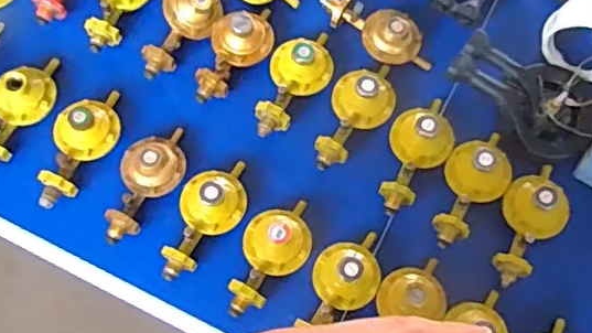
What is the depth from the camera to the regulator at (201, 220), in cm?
82.0
